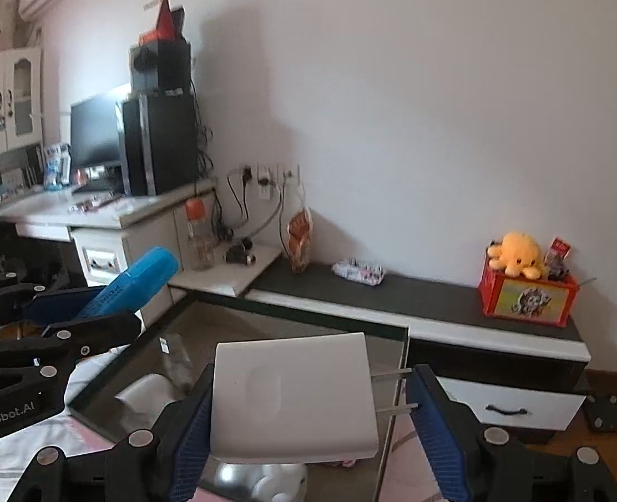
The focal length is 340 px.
Query: Tell me the distance between the camera and the spot at pixel (45, 109). Report lengths in cm.
Result: 164.1 centimeters.
Query: Is distance camera to the spot at pixel (183, 195) smaller than 60 centimeters? Return a boolean.
Result: False
Query: For this image, determine the depth of the spot at pixel (554, 154). Report lengths in cm.
Result: 94.3 centimeters.
Query: How far is the spot at pixel (201, 307) from me, looking through this camera? Report lengths in cm.
Result: 43.0 centimeters.
Query: Find the distance between the spot at pixel (436, 238) and the camera. Report lengths in cm.
Result: 119.5 centimeters.
Query: How far off is the spot at pixel (470, 387) from whoever took this picture? Report lengths in cm.
Result: 91.8 centimeters.
Query: Give me the depth of the spot at pixel (499, 60). Report lengths in cm.
Result: 90.4 centimeters.
